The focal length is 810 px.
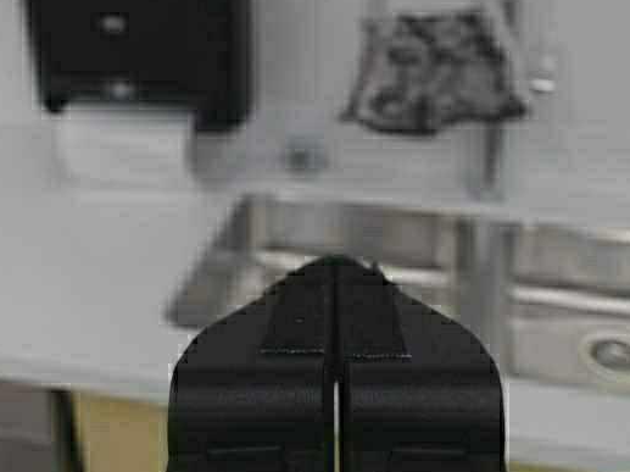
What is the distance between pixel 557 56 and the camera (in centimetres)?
111.3

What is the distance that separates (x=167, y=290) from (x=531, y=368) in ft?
1.568

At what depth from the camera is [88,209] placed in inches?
43.64

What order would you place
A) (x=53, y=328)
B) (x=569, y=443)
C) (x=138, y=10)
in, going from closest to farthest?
(x=569, y=443) → (x=53, y=328) → (x=138, y=10)

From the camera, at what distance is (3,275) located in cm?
95.9

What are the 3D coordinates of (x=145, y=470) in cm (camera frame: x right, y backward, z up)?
(-18.9, -91.0, -26.2)

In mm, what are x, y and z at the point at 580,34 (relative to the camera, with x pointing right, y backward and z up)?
(360, -1093, 273)

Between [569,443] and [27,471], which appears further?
[27,471]

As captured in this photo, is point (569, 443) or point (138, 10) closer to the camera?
point (569, 443)

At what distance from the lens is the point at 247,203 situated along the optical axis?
3.828 feet

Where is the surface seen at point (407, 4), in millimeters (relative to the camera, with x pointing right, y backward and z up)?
(129, -1131, 323)

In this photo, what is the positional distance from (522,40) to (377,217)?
316 mm

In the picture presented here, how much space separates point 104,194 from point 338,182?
33.4cm

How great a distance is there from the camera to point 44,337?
85.6cm

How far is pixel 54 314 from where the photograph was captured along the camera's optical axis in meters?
0.892

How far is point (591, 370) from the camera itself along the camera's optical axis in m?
1.042

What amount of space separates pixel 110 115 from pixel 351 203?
1.165 feet

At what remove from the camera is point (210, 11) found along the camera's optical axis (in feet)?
3.380

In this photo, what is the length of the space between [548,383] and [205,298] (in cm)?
44.8

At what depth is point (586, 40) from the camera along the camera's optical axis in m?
1.094

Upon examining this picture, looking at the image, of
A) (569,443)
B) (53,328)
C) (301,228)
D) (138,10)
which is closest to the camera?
(569,443)

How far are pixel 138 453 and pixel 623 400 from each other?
0.516m
